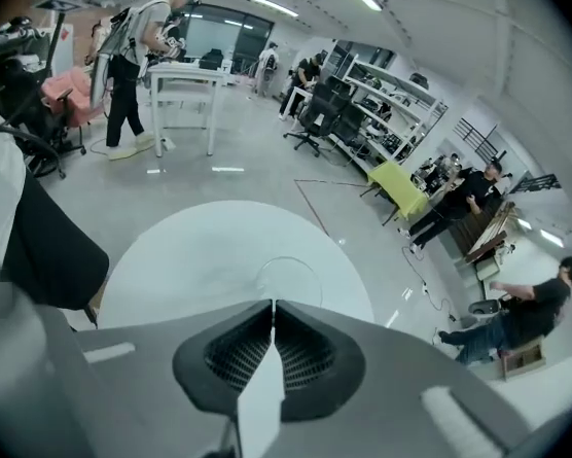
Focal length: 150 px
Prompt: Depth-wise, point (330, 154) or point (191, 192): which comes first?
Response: Point (191, 192), by the look of it.

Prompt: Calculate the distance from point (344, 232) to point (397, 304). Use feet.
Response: ~3.1 ft

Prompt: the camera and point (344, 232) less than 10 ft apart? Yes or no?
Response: yes

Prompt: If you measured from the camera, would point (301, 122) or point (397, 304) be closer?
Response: That would be point (397, 304).

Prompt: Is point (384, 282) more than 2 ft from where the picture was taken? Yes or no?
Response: yes

